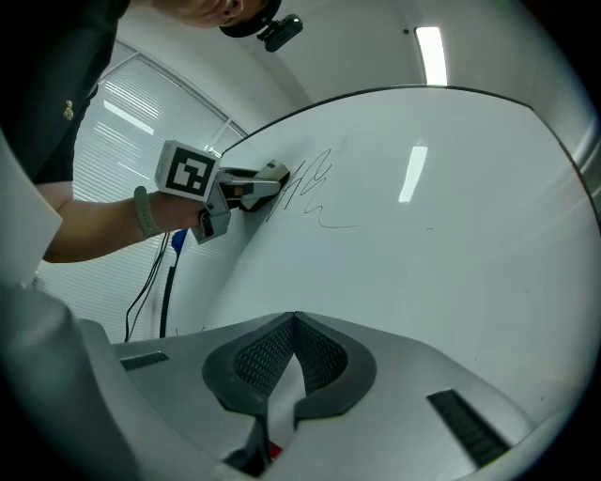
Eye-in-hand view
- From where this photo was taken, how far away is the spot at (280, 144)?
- The camera is 340 mm from the spot at (280, 144).
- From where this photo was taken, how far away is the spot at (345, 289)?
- The camera is 150 mm from the spot at (345, 289).
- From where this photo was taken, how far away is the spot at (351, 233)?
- The camera is 170 mm from the spot at (351, 233).
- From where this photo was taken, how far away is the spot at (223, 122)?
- The camera is 819 mm from the spot at (223, 122).
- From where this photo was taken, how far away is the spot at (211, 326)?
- The camera is 238 mm from the spot at (211, 326).
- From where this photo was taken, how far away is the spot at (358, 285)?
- The camera is 145 mm from the spot at (358, 285).
